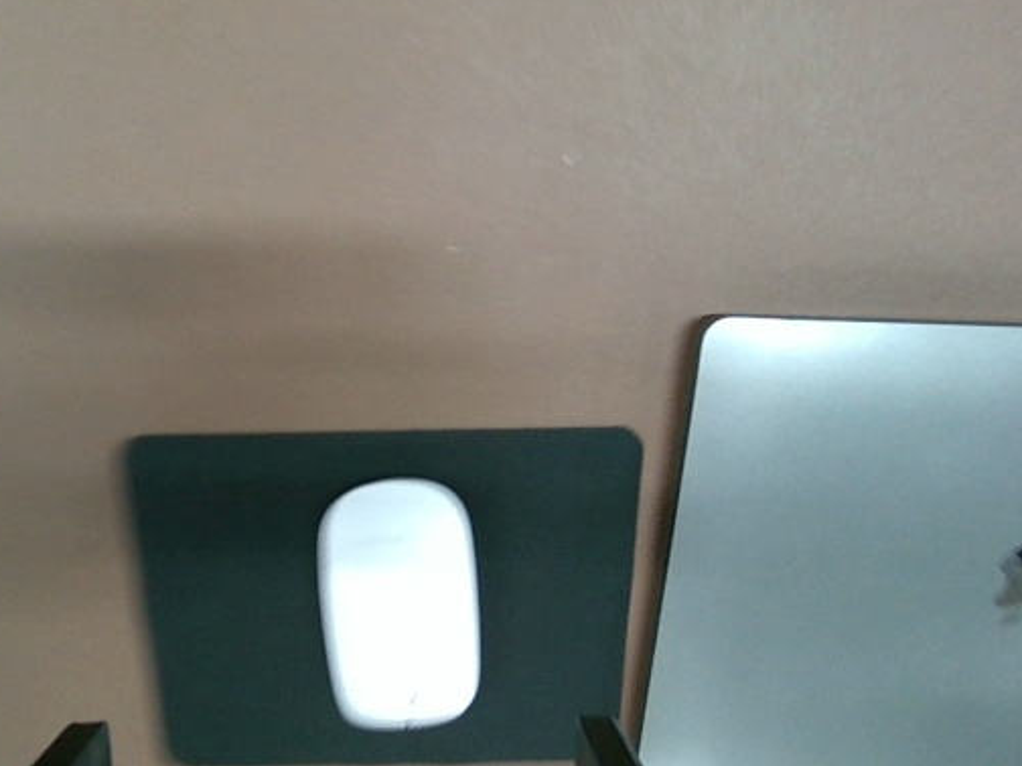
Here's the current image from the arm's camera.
How wide is the mouse, so I know how far to open the claw? (Unit: centimetres) Probably around 6.3 cm.
Find the distance between the mouse and the camera. (Unit: centimetres) Approximately 31.5 cm.
